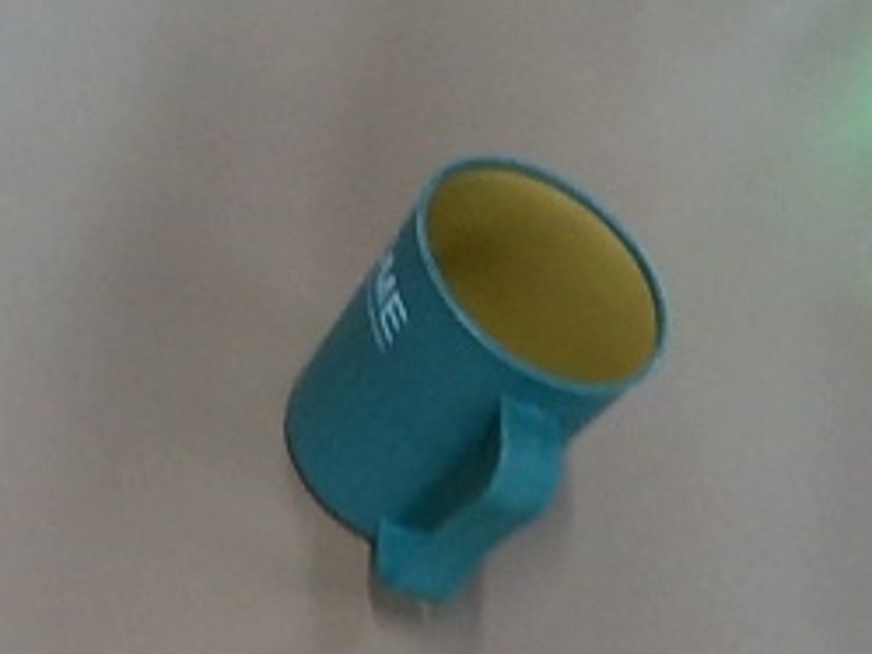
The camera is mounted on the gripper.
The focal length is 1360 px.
<question>the cup broader than 9 centimetres
[A] Yes
[B] No</question>
<answer>B</answer>
<question>How far into the scene is the cup, counting from the camera?
[A] 36.8 centimetres
[B] 59.3 centimetres</question>
<answer>A</answer>
<question>How long is the cup, as best you can tell?
[A] 24.8 centimetres
[B] 12.0 centimetres</question>
<answer>B</answer>
